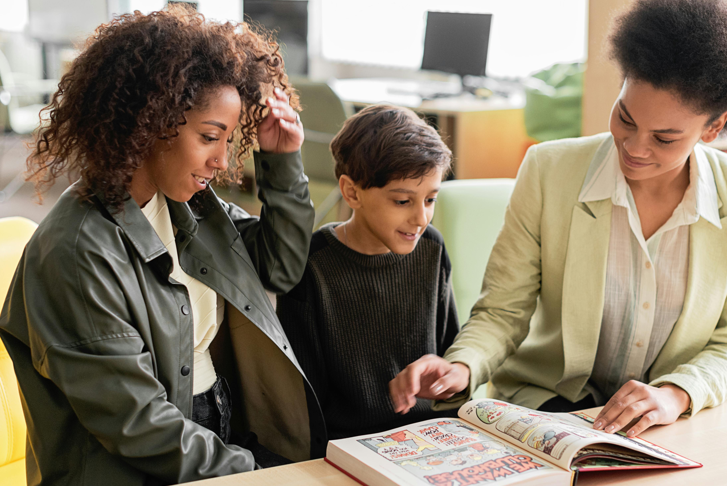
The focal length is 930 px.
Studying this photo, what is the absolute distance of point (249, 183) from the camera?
5.04m

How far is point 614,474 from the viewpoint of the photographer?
116cm

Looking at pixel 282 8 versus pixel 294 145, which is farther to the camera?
pixel 282 8

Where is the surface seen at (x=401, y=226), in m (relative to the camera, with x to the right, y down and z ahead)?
(0.07, -0.03, 1.58)

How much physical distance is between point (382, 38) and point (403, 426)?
5311 mm

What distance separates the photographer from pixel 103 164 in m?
1.26

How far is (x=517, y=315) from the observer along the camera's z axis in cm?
166

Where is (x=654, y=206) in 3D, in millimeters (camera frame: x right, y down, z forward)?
(509, -64, 1600)

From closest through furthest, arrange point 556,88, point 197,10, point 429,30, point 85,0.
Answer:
point 197,10
point 556,88
point 429,30
point 85,0

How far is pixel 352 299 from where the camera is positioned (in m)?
1.63

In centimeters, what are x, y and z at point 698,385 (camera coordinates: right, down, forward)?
(51, 21, 137)

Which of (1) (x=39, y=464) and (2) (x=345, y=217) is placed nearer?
(1) (x=39, y=464)

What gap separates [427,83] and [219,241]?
3.83 meters

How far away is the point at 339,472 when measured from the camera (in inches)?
46.4

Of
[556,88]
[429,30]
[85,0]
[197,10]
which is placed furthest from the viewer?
[85,0]

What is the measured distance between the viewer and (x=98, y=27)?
130cm

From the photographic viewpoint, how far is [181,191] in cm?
132

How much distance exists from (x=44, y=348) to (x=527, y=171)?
88 centimetres

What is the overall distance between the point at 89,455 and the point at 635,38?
103cm

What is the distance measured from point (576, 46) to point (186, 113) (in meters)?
3.98

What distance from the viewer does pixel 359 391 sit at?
1.62 meters

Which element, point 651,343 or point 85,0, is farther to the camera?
point 85,0

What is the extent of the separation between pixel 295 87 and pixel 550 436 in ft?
10.3
